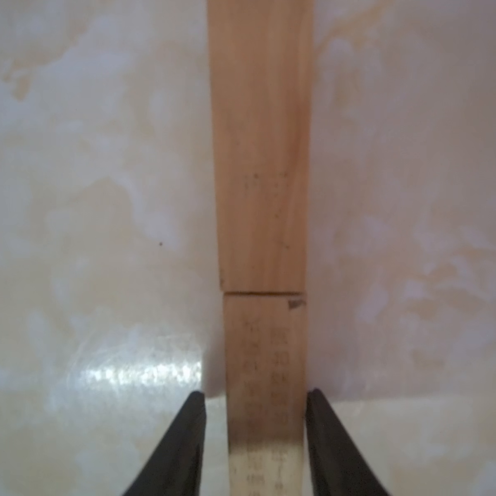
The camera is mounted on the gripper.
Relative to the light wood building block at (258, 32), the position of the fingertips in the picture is lower.
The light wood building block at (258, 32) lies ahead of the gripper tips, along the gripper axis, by 0.015 m.
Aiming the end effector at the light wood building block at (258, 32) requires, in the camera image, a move up.
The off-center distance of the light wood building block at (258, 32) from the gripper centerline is 0.001 m right.
